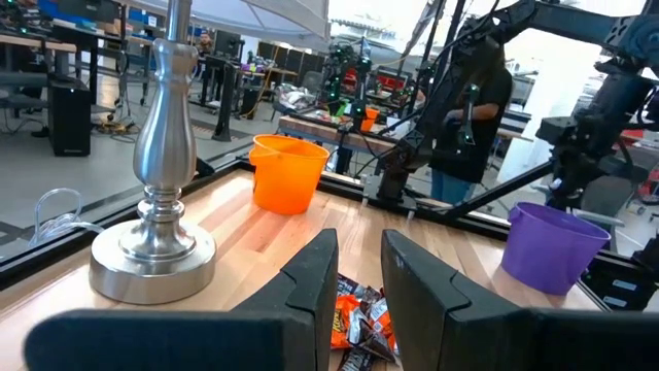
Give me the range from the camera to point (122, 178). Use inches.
112.9 inches

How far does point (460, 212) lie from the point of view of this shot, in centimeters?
80.8 centimeters

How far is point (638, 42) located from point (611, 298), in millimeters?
627 millimeters

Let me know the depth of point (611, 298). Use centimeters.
79.7 centimeters

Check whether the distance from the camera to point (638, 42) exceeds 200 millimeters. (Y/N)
Y

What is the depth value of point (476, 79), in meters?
0.662 meters

